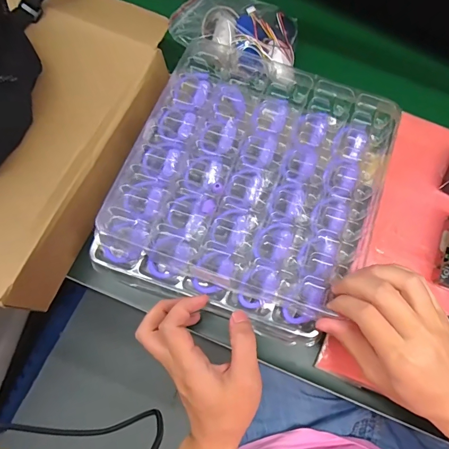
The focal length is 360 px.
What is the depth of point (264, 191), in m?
0.368
